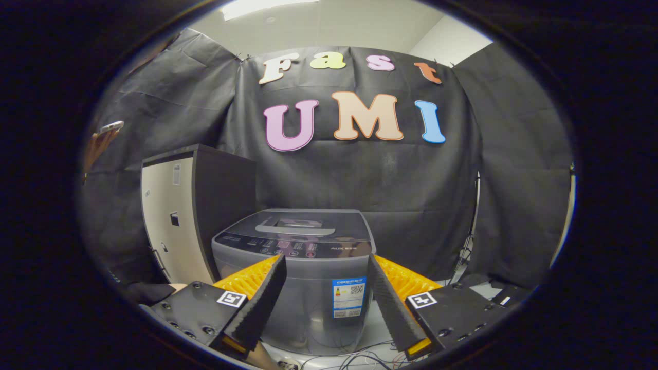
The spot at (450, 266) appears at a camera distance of 77.9 centimeters.
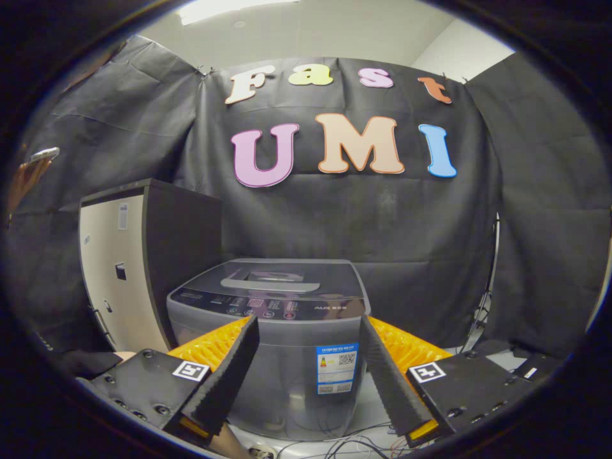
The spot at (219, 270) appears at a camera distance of 50.4 centimeters.
